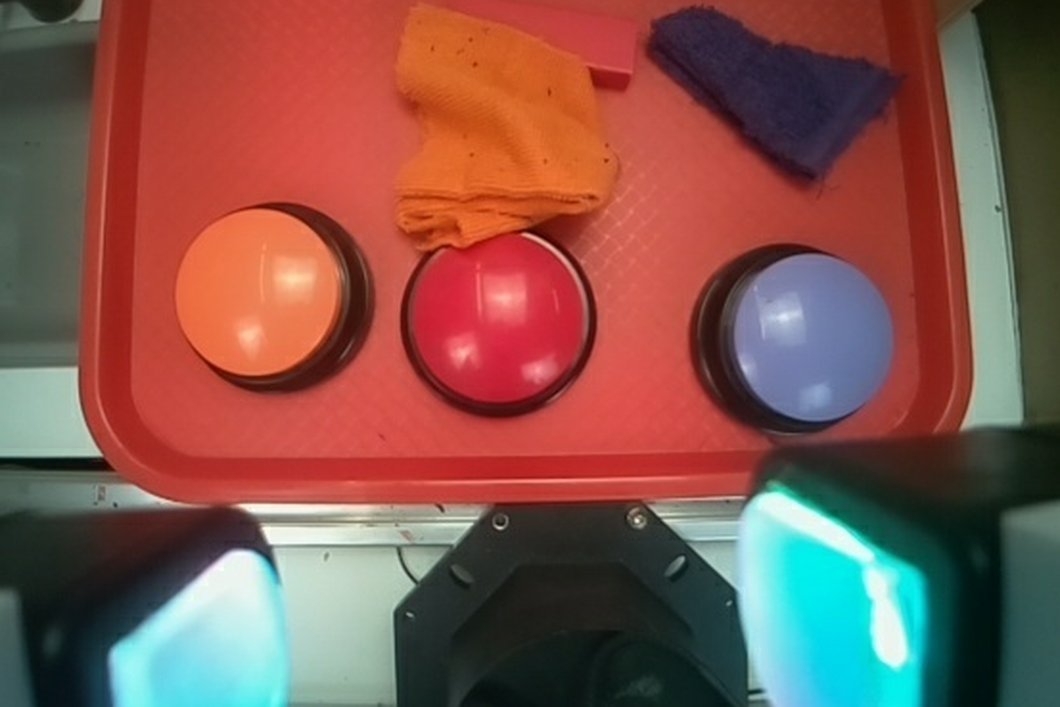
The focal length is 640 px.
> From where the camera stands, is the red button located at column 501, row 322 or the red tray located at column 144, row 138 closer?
the red button
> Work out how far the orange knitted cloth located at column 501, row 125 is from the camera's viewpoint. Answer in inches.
10.2 in
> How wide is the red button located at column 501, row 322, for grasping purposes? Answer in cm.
8.0 cm
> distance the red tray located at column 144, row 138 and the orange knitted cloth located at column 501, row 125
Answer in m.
0.183 m
